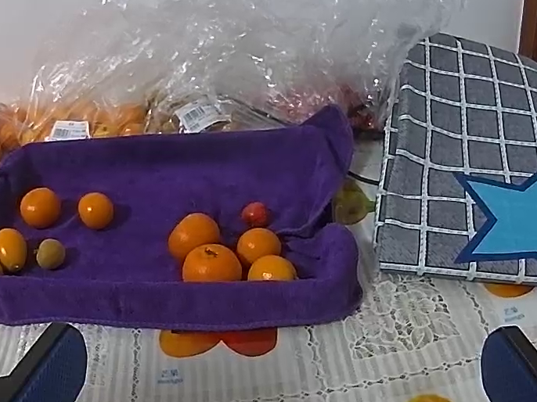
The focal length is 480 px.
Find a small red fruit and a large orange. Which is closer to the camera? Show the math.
Small red fruit: at (255, 215), depth ≈ 39.8 cm
Large orange: at (198, 229), depth ≈ 36.1 cm
Compare the depths: 36.1 < 39.8
Closer to the camera: large orange
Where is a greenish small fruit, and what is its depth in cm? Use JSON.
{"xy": [50, 254], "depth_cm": 36.7}
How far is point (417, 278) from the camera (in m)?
0.358
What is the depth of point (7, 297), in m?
0.320
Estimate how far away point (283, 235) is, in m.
0.385
